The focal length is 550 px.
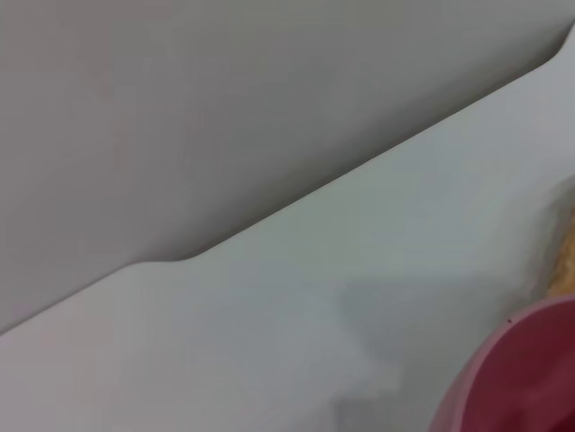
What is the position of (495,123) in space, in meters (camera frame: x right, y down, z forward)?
(0.152, -0.068, 0.409)

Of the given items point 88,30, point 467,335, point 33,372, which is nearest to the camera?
point 88,30

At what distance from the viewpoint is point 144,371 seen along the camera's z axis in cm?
37.5

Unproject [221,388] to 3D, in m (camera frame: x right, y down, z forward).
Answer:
(-0.042, 0.111, 0.355)

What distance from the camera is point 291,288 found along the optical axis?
37.9 cm

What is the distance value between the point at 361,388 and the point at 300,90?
0.637 feet

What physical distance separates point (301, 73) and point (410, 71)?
0.10 meters

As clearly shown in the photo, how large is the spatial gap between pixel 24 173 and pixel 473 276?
10.86 inches

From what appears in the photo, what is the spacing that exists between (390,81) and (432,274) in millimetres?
146

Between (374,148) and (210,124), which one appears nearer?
(210,124)

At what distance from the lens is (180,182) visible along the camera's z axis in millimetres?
382

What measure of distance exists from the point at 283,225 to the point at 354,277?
70 mm

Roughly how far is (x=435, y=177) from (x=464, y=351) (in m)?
0.13

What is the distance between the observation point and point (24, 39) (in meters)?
0.26

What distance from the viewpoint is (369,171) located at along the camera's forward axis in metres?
0.41

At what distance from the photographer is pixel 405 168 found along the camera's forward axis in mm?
407

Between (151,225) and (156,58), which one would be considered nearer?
(156,58)

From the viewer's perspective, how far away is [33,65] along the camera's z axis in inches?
10.66

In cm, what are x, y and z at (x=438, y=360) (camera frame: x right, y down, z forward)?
(8.9, 8.5, 32.9)

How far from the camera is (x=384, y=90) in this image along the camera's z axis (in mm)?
410

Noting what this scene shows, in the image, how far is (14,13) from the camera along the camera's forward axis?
9.76 inches

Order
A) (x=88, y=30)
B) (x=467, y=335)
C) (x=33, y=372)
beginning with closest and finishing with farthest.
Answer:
(x=88, y=30) < (x=467, y=335) < (x=33, y=372)

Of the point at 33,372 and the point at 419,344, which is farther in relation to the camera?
the point at 33,372
